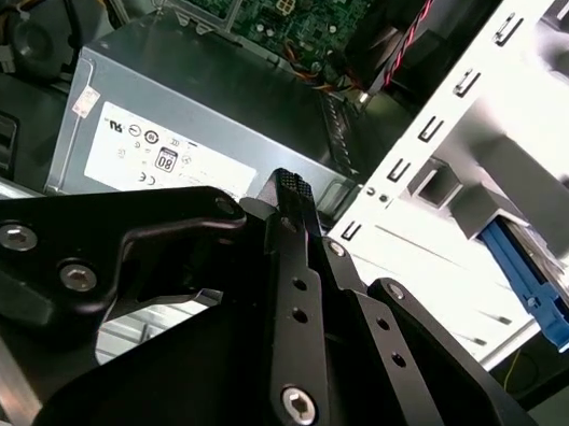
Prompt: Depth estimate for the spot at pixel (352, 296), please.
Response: Approx. 102 millimeters

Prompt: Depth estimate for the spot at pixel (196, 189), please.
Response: Approx. 113 millimeters

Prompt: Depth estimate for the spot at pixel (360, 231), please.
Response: Approx. 212 millimeters

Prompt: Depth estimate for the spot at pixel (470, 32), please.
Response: Approx. 170 millimeters

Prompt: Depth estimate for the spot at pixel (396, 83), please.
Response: Approx. 189 millimeters

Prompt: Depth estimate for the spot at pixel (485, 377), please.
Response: Approx. 98 millimeters

